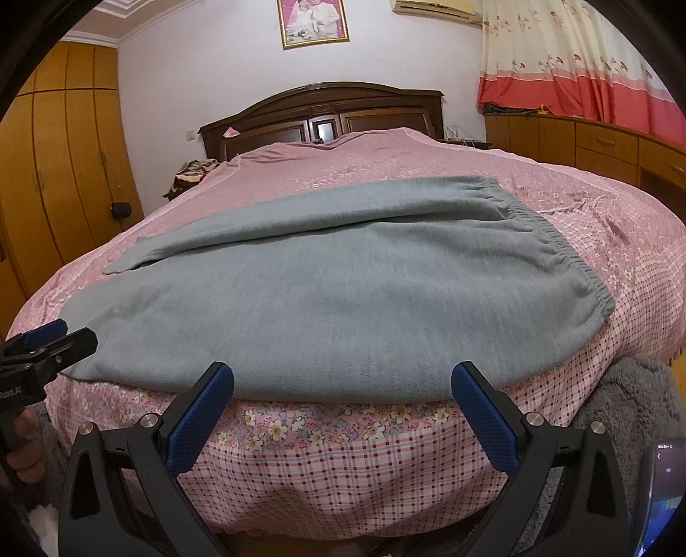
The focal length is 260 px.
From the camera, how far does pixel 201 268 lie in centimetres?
25.6

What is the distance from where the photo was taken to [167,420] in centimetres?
6.3

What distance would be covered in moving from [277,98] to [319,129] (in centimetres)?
52.8

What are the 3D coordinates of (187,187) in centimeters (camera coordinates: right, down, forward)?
(-125.0, -81.9, 173.9)

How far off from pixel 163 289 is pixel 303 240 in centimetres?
15.9

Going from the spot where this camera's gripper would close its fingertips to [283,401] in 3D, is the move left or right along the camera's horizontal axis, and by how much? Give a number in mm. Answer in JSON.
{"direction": "left", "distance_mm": 31}

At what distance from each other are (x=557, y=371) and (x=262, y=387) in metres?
0.163

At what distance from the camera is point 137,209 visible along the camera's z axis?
2.094 m

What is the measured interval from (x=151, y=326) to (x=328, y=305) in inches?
6.22

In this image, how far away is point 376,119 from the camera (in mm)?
2009

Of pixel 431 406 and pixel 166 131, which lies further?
pixel 166 131

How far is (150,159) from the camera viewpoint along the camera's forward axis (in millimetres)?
1979

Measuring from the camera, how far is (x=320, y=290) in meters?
0.182

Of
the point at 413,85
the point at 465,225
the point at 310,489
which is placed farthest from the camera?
the point at 413,85

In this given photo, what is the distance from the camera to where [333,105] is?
6.471ft

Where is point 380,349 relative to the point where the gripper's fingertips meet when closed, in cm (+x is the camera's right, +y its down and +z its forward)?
(1.9, -0.5, 0.2)

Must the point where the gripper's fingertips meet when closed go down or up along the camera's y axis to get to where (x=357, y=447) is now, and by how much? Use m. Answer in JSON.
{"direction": "down", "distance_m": 0.036}

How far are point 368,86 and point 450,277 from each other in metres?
2.523

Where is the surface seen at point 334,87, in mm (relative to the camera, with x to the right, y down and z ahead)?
(-63, -1838, 1876)

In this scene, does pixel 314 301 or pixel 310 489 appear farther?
pixel 314 301

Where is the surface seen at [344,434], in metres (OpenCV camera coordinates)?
(0.002, 0.068, 0.109)

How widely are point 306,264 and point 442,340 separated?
13.1cm

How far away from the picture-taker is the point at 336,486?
0.095 m

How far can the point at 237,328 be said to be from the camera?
0.163m

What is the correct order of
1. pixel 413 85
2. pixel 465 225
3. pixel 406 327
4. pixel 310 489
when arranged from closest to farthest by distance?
pixel 310 489
pixel 406 327
pixel 465 225
pixel 413 85

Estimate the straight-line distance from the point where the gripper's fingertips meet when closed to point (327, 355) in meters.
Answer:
0.009

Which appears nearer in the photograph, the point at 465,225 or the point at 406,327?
the point at 406,327
